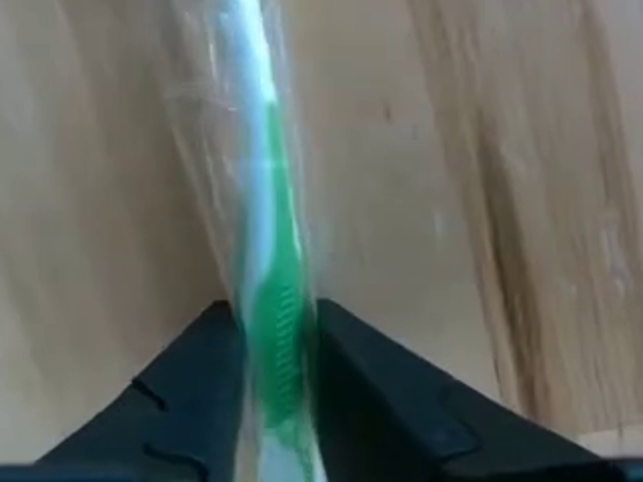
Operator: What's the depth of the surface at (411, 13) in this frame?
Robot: Depth: 0.096 m.
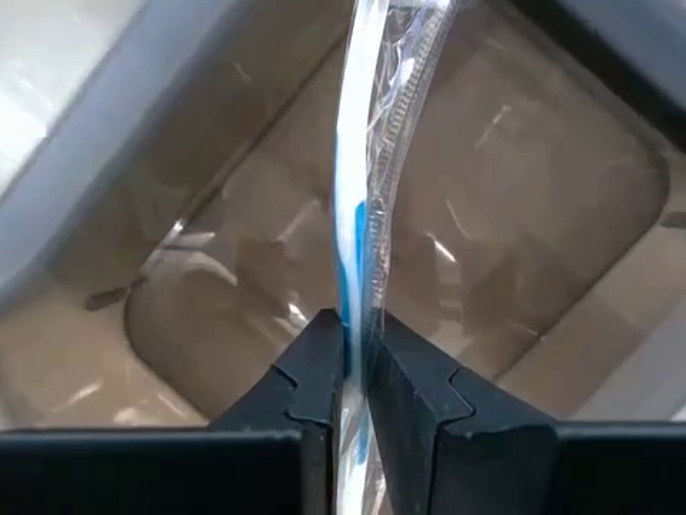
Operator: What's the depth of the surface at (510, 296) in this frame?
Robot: Depth: 0.158 m.
